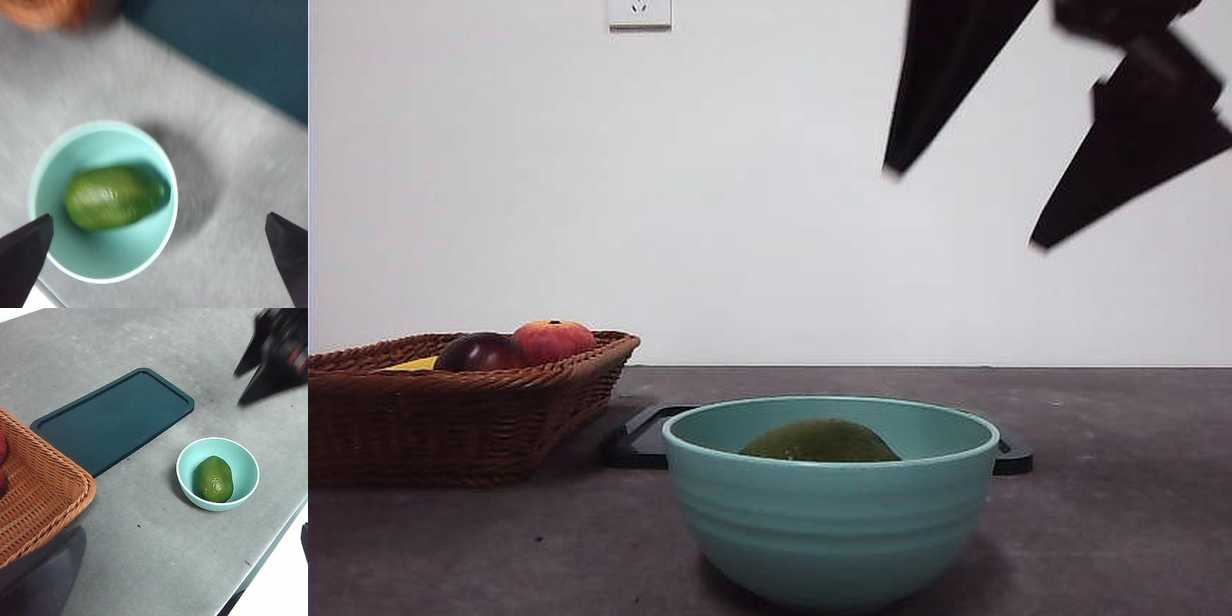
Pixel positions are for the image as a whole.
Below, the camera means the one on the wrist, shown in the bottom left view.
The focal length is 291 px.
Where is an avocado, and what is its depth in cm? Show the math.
Location: (214, 479)
Edge pixels: (194, 479), (231, 479)
Size in pixels = 231 - 194 = 37 px
True size: about 5.6 cm
Distance from the camera = focal length * true size / size in pixels = 291 * 5.6 / 37 = 44.0 cm
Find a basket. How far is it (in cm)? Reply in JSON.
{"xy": [29, 494], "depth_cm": 42.1}
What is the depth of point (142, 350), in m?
0.68
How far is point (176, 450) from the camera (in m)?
0.51
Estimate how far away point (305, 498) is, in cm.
46.6
